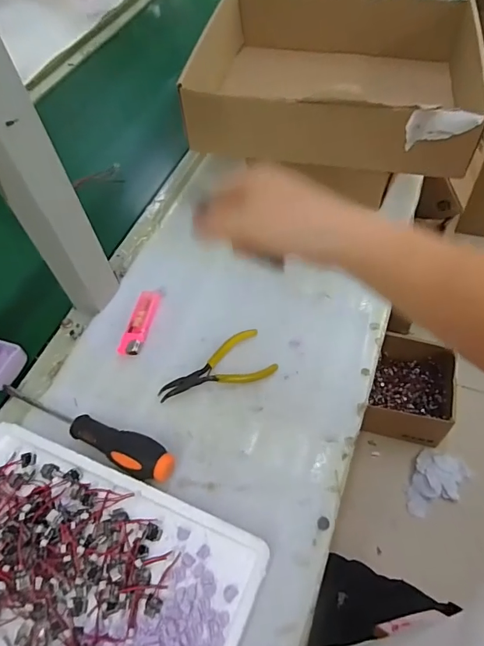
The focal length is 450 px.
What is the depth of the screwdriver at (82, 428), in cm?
42.2
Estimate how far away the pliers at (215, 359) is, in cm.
46.1
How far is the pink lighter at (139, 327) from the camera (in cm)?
49.2
